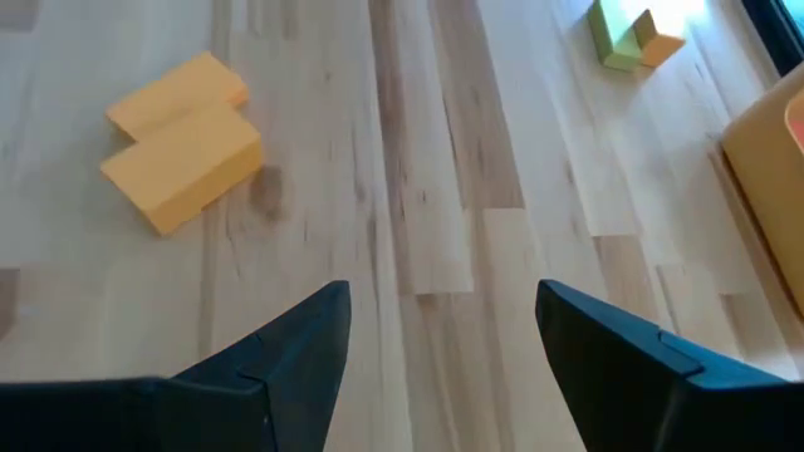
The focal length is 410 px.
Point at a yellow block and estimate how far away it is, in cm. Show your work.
Location: (660, 23)
Opposite edges: (639, 40), (684, 29)
Size in pixels = √((684 - 639)² + (40 - 29)²) = 46 px
Physical size ≈ 3.6 cm
Distance = focal length × physical size / size in pixels = 410 × 3.6 / 46 = 32.1 cm
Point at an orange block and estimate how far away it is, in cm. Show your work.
Location: (180, 168)
Opposite edges: (132, 200), (248, 123)
Size in pixels = √((248 - 132)² + (200 - 123)²) = 139 px
Physical size ≈ 5.9 cm
Distance = focal length × physical size / size in pixels = 410 × 5.9 / 139 = 17.4 cm
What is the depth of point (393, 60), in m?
0.268
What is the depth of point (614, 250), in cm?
26.1
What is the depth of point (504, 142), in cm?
26.8
